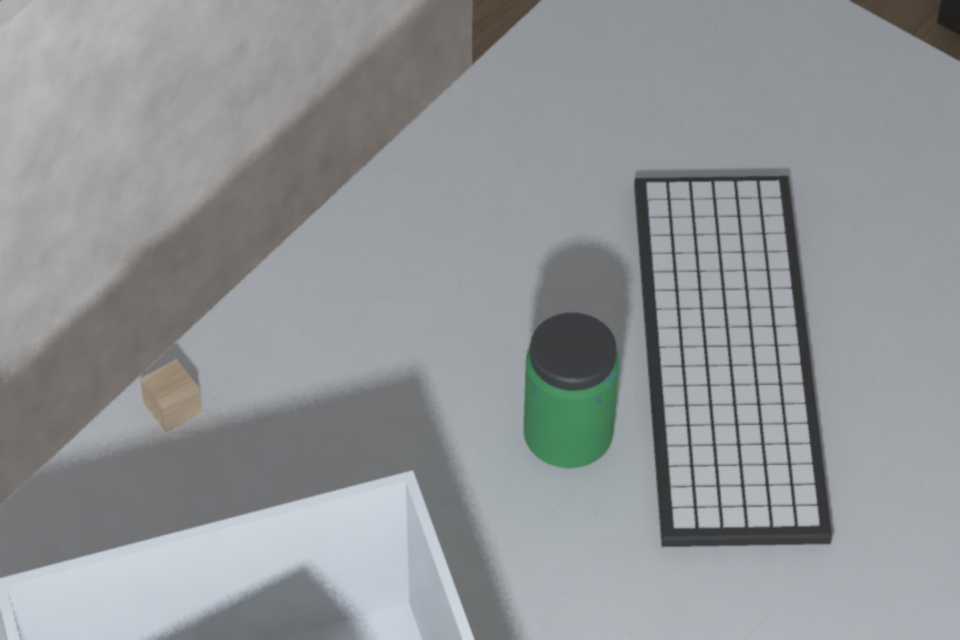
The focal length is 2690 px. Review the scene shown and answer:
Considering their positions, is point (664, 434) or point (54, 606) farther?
point (664, 434)

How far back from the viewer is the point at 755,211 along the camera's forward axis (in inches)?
88.13

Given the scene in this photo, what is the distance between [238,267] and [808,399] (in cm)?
76.8

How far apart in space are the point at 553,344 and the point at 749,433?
18.7 centimetres

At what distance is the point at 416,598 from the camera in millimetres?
1985

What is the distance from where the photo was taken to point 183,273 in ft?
8.57

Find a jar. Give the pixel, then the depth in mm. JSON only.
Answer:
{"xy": [570, 390], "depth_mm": 2018}

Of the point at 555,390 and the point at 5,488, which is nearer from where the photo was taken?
the point at 555,390

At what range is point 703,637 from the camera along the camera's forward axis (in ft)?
6.61

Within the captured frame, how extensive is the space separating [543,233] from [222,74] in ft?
1.31

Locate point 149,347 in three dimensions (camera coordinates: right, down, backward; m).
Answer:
(-0.323, 0.027, -2.634)

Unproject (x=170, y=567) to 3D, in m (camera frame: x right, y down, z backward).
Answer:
(-0.217, 0.173, -1.887)

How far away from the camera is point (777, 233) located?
2.23 metres

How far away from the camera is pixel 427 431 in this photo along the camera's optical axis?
2.12m

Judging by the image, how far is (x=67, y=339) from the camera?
249.5 centimetres

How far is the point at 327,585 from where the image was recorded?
197.2 centimetres

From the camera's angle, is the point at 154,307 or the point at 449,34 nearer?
the point at 154,307

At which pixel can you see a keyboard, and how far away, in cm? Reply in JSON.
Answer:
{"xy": [729, 364], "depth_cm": 214.9}

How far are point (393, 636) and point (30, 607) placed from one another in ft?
0.94
